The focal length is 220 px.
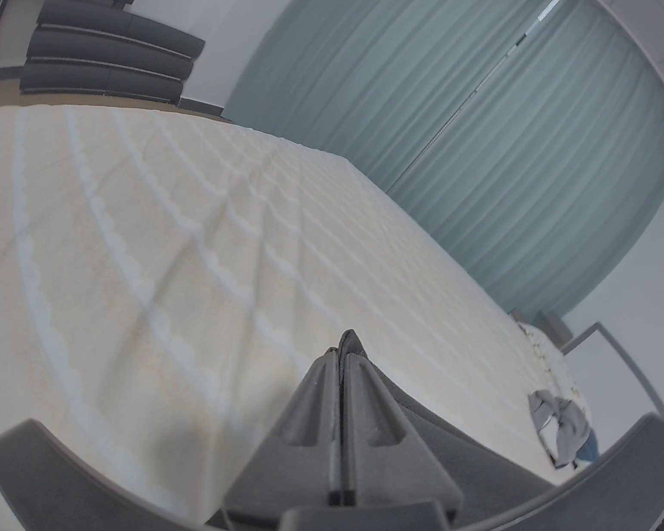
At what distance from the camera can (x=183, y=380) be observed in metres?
0.12

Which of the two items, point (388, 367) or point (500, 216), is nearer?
point (388, 367)

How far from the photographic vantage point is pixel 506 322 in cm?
93.9

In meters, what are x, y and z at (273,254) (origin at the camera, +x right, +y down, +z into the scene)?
(-0.071, -0.013, 0.264)

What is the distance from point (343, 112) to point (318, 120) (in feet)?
0.64

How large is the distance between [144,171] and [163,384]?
0.24m

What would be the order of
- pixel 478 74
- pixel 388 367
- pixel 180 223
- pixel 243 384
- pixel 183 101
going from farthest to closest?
pixel 183 101 → pixel 478 74 → pixel 388 367 → pixel 180 223 → pixel 243 384

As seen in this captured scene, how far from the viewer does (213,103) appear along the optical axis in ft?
4.93

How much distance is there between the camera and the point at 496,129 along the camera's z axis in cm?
101.4

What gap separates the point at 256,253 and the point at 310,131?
60.98 inches

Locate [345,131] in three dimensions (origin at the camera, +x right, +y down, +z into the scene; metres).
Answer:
(0.088, -0.921, 1.371)

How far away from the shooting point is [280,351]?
0.19m

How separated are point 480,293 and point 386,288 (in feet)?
2.82

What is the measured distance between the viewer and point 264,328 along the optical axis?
7.58 inches

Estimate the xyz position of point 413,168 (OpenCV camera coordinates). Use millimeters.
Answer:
(528, -618, 1305)

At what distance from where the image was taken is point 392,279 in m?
0.43

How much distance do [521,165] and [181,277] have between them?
1691mm

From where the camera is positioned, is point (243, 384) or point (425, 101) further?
point (425, 101)

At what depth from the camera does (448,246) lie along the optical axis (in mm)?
1400

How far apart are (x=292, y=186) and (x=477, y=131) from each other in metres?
1.33

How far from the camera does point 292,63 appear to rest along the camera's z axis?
4.224 feet

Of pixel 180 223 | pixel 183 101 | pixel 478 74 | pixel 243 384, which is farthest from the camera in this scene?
pixel 183 101

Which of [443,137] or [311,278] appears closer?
[311,278]
